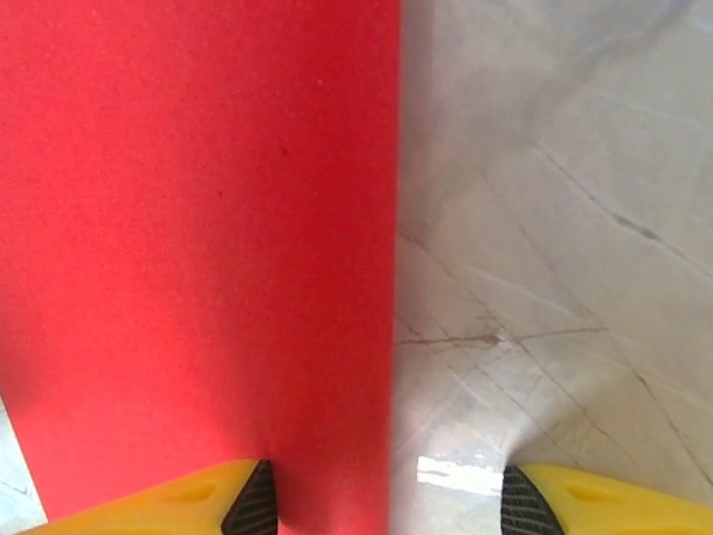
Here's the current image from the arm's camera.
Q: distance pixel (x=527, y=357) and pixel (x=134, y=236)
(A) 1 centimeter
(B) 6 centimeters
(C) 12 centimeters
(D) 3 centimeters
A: B
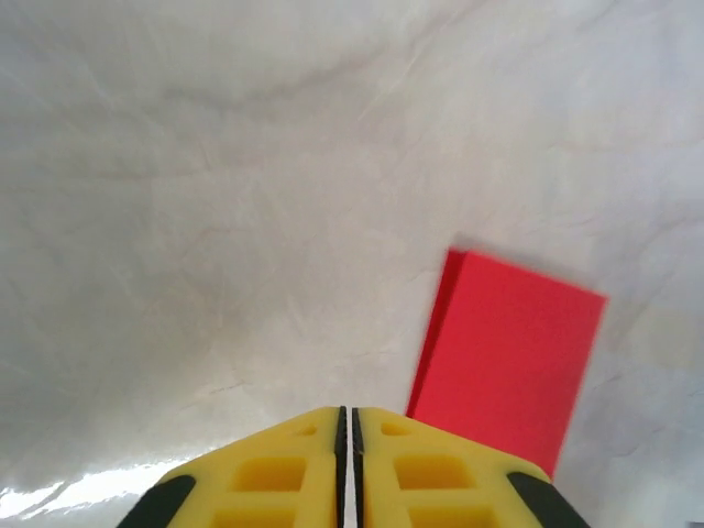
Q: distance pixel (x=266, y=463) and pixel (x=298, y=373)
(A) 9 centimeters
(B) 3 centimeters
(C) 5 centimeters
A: C
